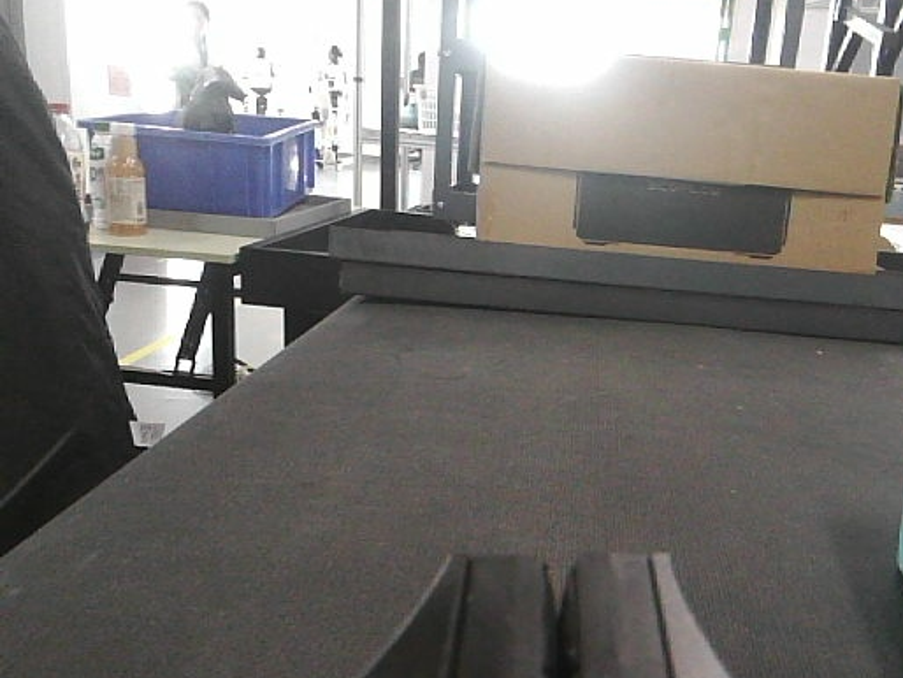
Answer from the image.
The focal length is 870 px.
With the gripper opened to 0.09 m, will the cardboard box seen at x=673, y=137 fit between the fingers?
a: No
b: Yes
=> a
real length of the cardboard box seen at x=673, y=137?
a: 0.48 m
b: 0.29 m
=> a
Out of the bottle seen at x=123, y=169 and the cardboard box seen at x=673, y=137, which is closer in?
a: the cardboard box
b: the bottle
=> a
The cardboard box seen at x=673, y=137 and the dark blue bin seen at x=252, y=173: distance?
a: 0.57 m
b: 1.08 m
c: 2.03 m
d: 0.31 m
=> b
